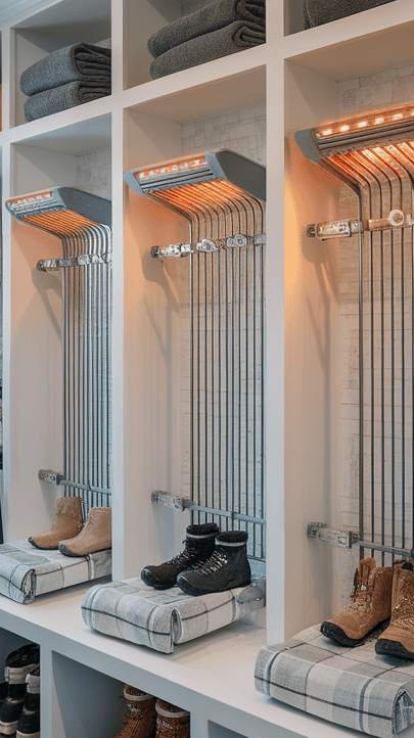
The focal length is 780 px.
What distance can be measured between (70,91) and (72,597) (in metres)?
1.88

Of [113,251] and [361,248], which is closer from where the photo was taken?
[361,248]

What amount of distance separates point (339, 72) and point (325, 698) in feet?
5.82

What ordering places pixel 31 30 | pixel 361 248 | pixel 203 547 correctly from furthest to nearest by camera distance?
pixel 31 30 > pixel 203 547 > pixel 361 248

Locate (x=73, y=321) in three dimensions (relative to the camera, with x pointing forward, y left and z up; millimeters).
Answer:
(3400, 593, 210)

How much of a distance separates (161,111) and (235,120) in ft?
0.88

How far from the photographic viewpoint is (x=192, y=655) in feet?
7.62

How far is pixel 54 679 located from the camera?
8.16ft

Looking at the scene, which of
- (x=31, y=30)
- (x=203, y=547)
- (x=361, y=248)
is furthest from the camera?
(x=31, y=30)

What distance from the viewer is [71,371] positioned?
3389 mm

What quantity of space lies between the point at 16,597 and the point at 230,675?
2.98ft

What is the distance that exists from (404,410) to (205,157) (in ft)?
3.12

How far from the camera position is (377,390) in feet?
8.06

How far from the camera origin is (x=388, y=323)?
7.98ft

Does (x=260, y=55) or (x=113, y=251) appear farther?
(x=113, y=251)

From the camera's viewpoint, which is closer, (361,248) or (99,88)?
(361,248)

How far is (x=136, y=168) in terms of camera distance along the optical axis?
2709mm

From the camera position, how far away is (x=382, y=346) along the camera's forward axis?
90.9 inches

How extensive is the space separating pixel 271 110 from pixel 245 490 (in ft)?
4.19

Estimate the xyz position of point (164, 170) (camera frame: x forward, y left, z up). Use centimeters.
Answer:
(242, 14, 62)

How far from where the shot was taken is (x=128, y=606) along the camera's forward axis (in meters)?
2.36

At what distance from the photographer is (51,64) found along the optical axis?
9.60 ft

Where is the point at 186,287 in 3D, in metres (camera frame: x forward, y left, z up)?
(2.96, 0.08, 0.31)
